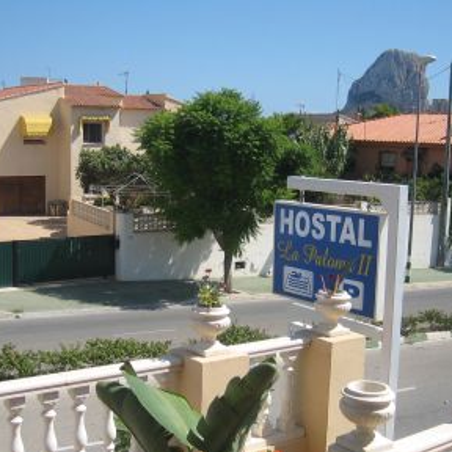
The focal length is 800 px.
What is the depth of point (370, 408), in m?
4.160
